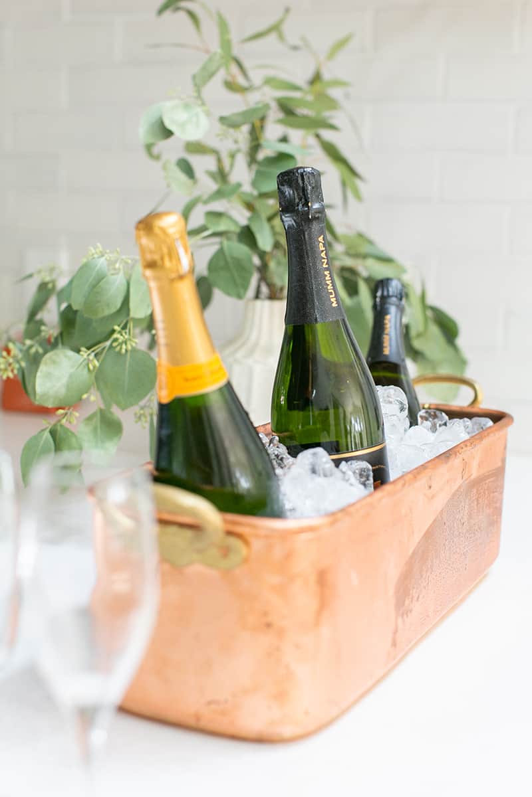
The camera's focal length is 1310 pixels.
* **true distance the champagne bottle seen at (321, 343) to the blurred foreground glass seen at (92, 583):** 35.5 centimetres
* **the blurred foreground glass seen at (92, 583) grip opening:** 5.8 centimetres
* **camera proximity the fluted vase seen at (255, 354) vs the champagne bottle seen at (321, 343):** the champagne bottle
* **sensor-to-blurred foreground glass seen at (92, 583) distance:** 63.5 centimetres
